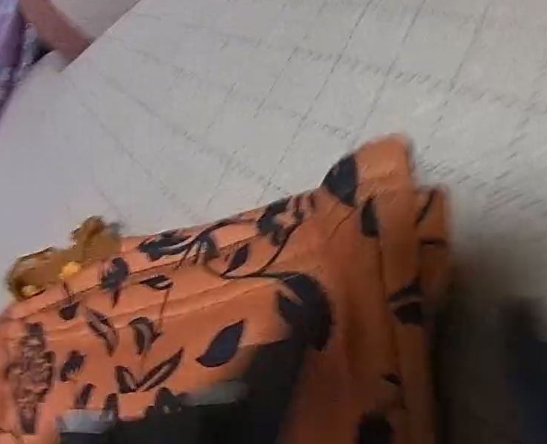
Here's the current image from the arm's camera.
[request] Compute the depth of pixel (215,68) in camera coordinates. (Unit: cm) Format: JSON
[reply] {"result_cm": 28}
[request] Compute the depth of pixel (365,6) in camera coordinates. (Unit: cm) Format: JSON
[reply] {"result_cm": 22}
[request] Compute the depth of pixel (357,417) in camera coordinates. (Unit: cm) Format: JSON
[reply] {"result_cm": 11}
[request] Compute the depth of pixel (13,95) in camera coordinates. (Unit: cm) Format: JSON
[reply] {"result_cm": 63}
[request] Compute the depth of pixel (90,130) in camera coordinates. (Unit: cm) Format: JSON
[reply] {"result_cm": 38}
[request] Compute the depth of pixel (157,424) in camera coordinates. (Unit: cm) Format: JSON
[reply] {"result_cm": 8}
